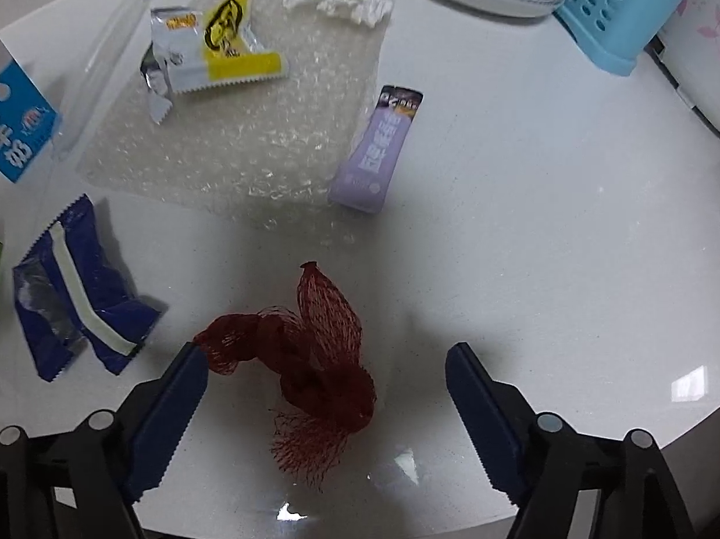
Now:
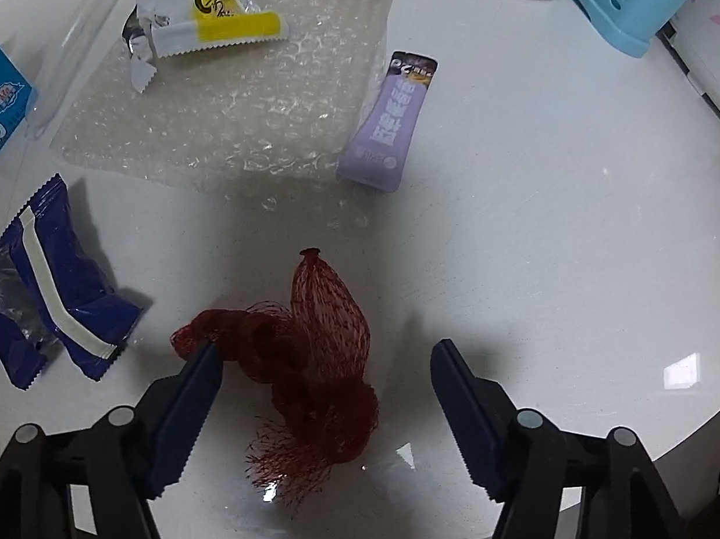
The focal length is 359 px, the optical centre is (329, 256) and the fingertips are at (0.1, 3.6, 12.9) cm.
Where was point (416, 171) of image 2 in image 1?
[399, 195]
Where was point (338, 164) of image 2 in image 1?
[330, 190]
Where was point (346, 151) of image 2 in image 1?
[337, 179]
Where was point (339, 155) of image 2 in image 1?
[331, 182]
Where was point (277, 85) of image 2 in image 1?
[278, 119]
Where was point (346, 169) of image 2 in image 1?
[337, 195]
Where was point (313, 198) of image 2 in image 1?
[308, 220]
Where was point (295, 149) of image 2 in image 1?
[293, 177]
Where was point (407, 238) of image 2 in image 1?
[391, 254]
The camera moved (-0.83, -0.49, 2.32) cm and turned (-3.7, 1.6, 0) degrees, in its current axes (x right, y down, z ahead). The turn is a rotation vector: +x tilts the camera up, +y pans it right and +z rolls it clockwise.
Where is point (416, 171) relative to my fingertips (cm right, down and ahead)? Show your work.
Match in image 1: (399, 195)
Lens distortion: small
With the camera's turn undone = (399, 195) rotated by (3.7, -1.6, 0) degrees = (389, 171)
Shift in x = 389 − 416 = -27 px
Pixels from centre = 389 − 329 = 60 px
Depth = (focal length × move right − pixels from centre × move ahead) / shift = (359 × (-0.83) − 60 × 2.32) / (-27) = (-297.97 − 139.2) / (-27) = -437.17 / (-27) = 16.2 cm
Right of the camera ≈ 4.1 cm
Down from the camera ≈ -4.0 cm
Offset = (right, down, depth) − fingertips = (4.1, -4.0, 16.2) − (0.1, 3.6, 12.9) = (4.0, -7.6, 3.3) cm
Between the fingers? no
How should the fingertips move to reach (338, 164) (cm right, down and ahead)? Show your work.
Match in image 1: (330, 190)
Lens distortion: small
With the camera's turn undone = (330, 190) rotated by (3.7, -1.6, 0) degrees = (320, 166)
Shift in x = 320 − 338 = -18 px
Pixels from centre = 320 − 329 = -9 px
Depth = (focal length × move right − pixels from centre × move ahead) / shift = (359 × (-0.83) − (-9) × 2.32) / (-18) = (-297.97 − (-20.88)) / (-18) = -277.09 / (-18) = 15.4 cm
Right of the camera ≈ 0.4 cm
Down from the camera ≈ -4.1 cm
Offset = (right, down, depth) − fingertips = (0.4, -4.1, 15.4) − (0.1, 3.6, 12.9) = (0.3, -7.7, 2.5) cm
Between the fingers? no
